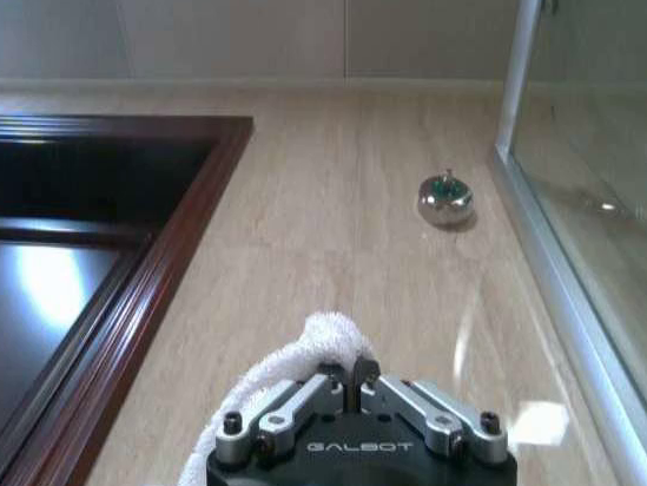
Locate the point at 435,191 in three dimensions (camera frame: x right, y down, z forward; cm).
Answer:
(17.9, -6.2, 60.6)

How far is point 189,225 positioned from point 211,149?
236mm

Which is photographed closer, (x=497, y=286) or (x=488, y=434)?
(x=488, y=434)

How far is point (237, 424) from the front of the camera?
0.126 meters

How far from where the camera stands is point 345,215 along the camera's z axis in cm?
62.2

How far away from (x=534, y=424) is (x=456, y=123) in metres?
0.561

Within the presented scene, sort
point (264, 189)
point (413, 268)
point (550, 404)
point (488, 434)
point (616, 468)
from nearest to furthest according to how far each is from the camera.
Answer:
point (488, 434) < point (616, 468) < point (550, 404) < point (413, 268) < point (264, 189)

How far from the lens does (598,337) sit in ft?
1.273

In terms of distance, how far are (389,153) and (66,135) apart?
0.700 metres

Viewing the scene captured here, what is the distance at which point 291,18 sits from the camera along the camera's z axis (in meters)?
0.934

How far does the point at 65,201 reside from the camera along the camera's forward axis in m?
0.878

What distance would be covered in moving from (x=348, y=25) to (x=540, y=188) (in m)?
0.557

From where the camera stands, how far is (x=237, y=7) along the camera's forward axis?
940mm

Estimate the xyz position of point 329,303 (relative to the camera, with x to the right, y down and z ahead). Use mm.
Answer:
(7, 60, 497)

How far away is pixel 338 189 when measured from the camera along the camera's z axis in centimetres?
67.3

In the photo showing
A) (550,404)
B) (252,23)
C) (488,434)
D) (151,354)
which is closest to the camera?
(488,434)

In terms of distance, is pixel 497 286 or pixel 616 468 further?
pixel 497 286

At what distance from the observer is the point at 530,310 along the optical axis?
0.472 meters

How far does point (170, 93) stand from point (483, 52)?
0.803m

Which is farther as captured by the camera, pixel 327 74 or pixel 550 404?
pixel 327 74

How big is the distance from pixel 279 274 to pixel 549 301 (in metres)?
0.351

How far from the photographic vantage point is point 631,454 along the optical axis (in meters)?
0.335

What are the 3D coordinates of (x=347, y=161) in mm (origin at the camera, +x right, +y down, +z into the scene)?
(45, -119, 738)
